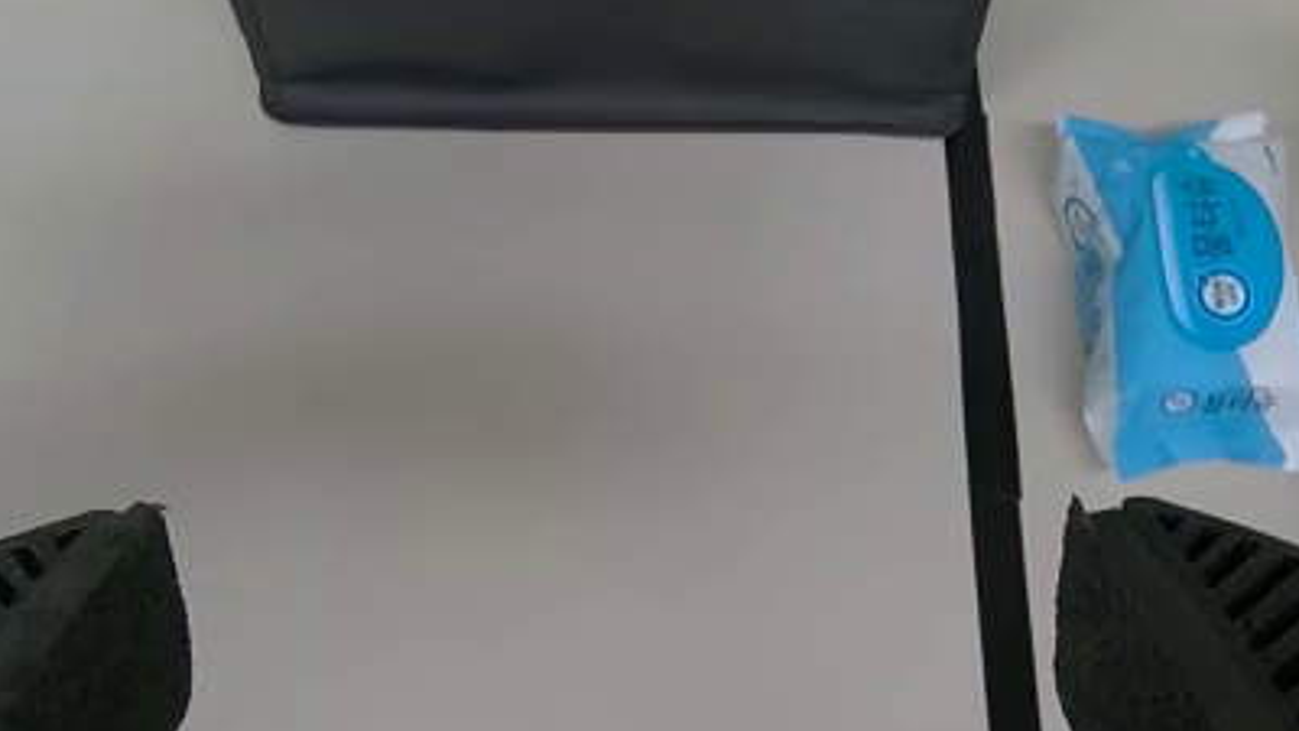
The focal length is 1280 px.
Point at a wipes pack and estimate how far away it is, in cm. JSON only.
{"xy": [1196, 300], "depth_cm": 44.3}
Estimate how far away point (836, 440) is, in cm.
48.2
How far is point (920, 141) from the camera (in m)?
0.541
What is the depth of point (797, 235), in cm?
52.0
